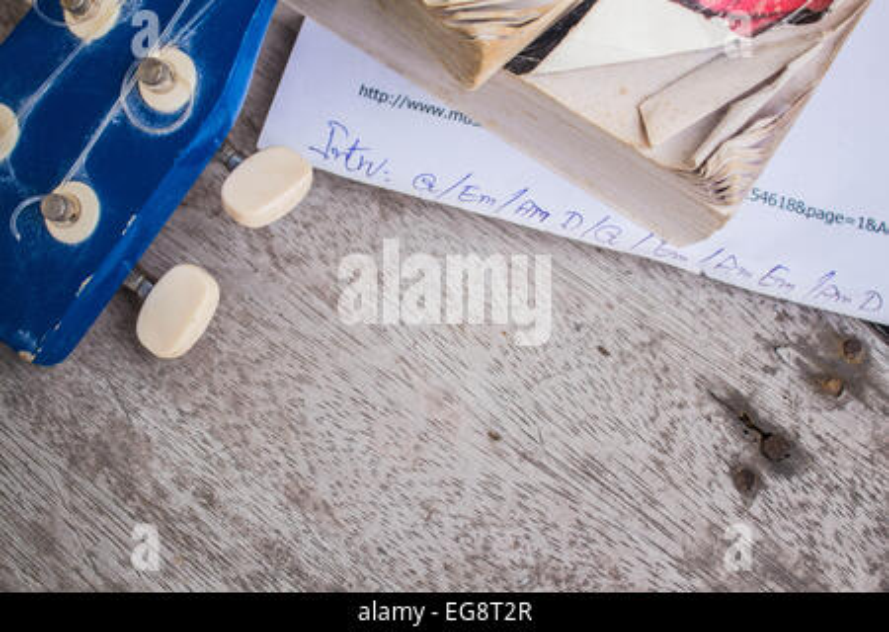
**What is the depth value of the white tuning peg @ column 174, row 309?
A) 25.8 centimetres
B) 45.4 centimetres**
A

**For this image, determine the depth of the spot at column 2, row 153.
A) 13.2 centimetres
B) 6.7 centimetres
C) 3.4 centimetres
D) 25.9 centimetres**
D

**the depth at the spot at column 779, row 532?
A) 26.8 centimetres
B) 44.8 centimetres**
A

